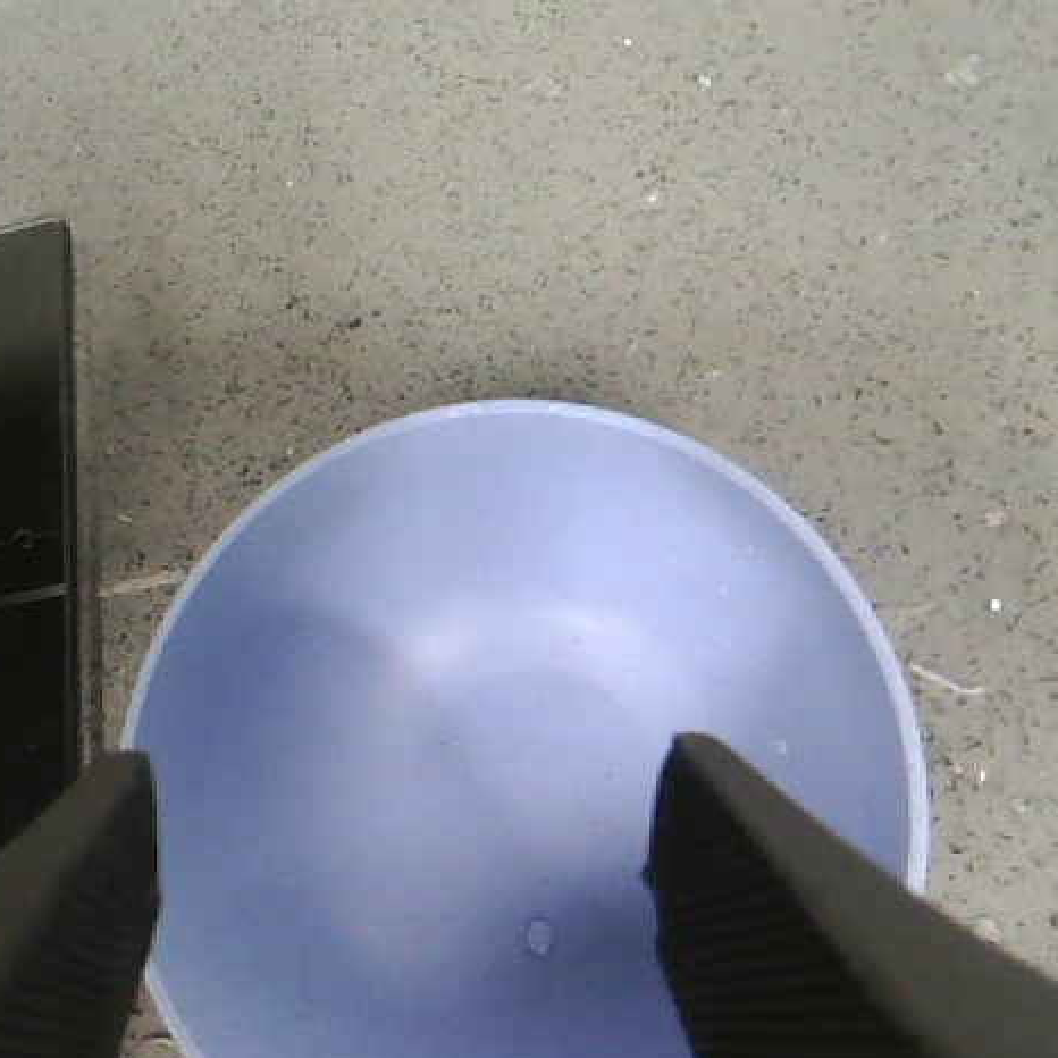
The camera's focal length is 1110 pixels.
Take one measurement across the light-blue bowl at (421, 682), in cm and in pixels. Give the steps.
Real size ≈ 14.9 cm
Edges: (130, 745), (918, 745)
Apparent size = 918 - 130 = 788 px
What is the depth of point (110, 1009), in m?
0.096
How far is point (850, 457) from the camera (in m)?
0.283
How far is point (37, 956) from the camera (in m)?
0.080
